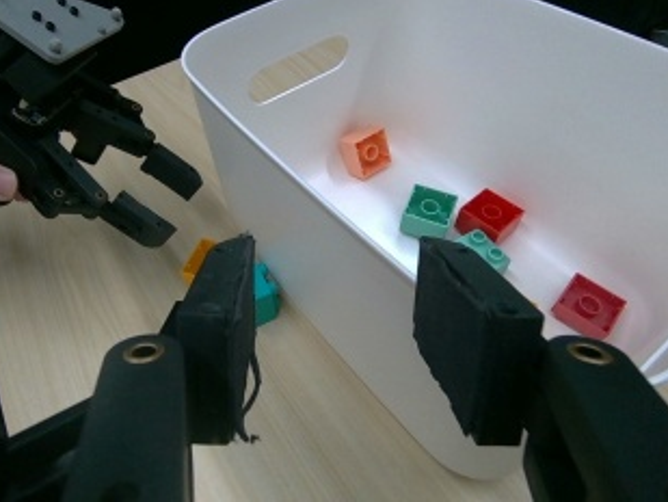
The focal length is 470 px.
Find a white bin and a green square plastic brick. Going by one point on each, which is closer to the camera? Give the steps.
White bin: at (532, 107), depth ≈ 28.8 cm
Green square plastic brick: at (431, 204), depth ≈ 33.2 cm
Comparison: 28.8 < 33.2
Closer to the camera: white bin
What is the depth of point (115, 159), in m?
0.428
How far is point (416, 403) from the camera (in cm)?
21.4
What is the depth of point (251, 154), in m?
0.211
